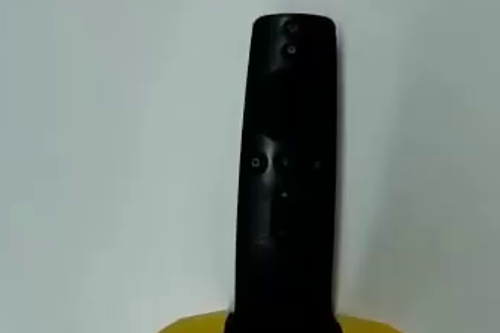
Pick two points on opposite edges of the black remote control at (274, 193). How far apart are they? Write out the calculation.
True span ≈ 3.5 cm
Edge pixels: (238, 193), (334, 194)
Apparent span = √((334 − 238)² + (194 − 193)²) = 96 px
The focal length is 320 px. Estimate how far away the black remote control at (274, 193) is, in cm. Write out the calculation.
Distance from the camera = focal length × true span ÷ apparent span = 320 × 3.5 ÷ 96 = 11.7 cm
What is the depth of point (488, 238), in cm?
12.1
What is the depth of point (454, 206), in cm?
12.5
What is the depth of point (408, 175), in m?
0.128
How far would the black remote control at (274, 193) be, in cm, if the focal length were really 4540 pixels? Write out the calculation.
Distance from the camera = focal length × true span ÷ apparent span = 4540 × 3.5 ÷ 96 = 165.5 cm
